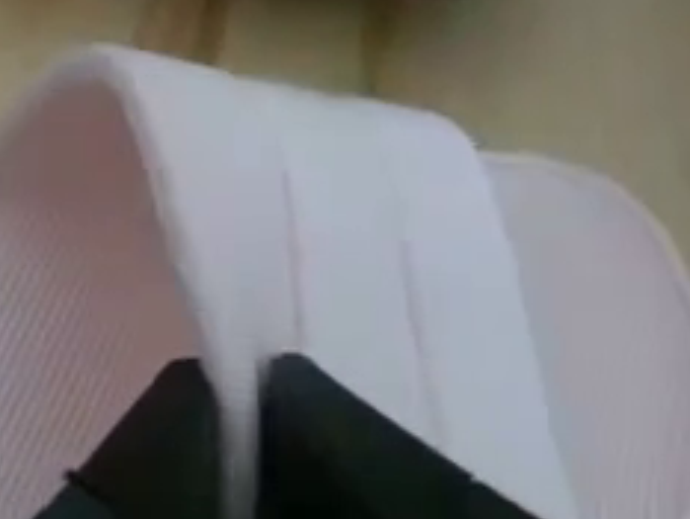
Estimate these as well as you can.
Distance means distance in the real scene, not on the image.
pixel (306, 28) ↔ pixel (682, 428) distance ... 5 inches
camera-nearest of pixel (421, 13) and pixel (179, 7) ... pixel (179, 7)
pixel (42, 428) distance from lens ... 6 inches
